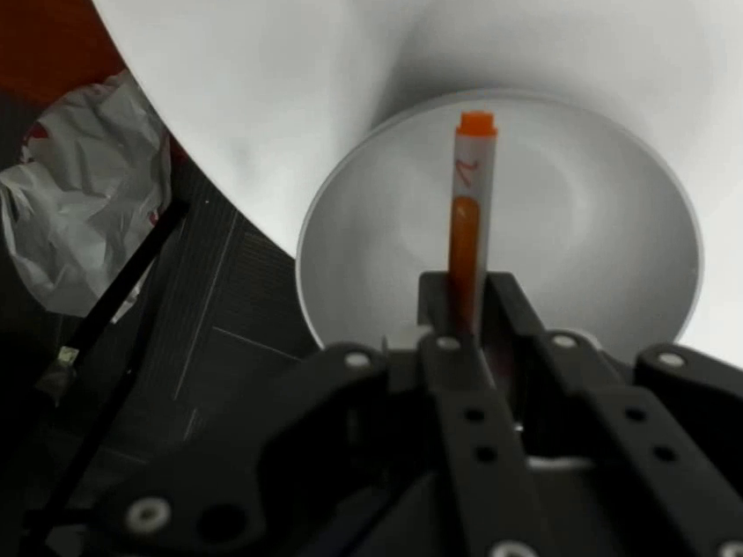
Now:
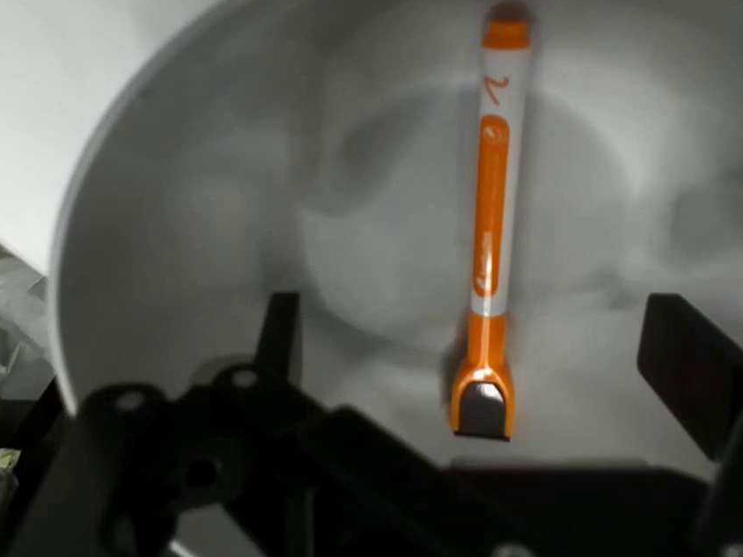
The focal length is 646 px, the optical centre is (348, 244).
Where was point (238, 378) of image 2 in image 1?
on the gripper
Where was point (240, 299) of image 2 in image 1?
[359, 236]
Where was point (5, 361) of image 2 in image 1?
[54, 278]
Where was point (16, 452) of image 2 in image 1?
[75, 351]
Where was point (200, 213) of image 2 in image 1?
[357, 189]
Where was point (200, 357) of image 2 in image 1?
[339, 262]
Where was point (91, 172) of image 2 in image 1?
[343, 171]
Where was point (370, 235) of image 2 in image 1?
[429, 210]
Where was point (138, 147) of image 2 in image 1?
[359, 162]
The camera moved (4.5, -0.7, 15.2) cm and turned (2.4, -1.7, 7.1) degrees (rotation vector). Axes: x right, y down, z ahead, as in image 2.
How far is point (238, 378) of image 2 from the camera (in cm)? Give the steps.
In image 1: it moves with the camera, so can't triangulate
Estimated depth ≈ 11.5 cm
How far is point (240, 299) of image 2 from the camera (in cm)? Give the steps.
In image 1: (359, 236)
Lens distortion: small
With the camera's turn undone = (359, 236) rotated by (-2.4, 1.7, -7.1) degrees = (379, 261)
Parallax in x = 379 - 240 = 139 px
Pixels from centre = 379 - 348 = 31 px
Depth = (focal length * move right - pixels from centre * move ahead) / parallax = (646 * 4.5 - 31 * 15.2) / 139 = (2907 - 471.2) / 139 = 2435.8 / 139 = 17.5 cm
